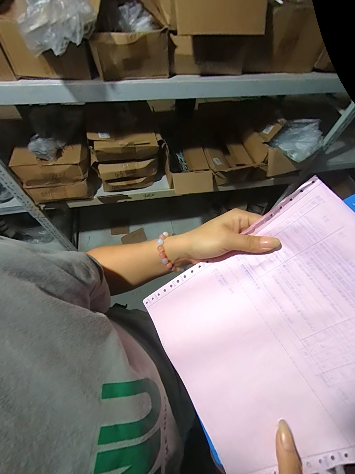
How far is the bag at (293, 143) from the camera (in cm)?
87.7
